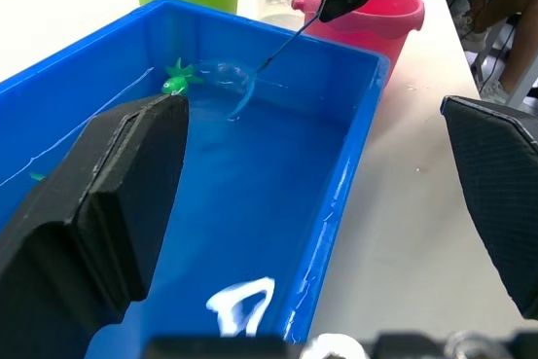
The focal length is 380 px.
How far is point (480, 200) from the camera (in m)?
0.081
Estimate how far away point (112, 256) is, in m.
0.062
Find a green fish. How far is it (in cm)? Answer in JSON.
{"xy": [182, 76], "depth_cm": 33.4}
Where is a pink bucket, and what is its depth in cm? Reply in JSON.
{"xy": [378, 27], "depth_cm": 31.8}
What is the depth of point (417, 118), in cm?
36.6
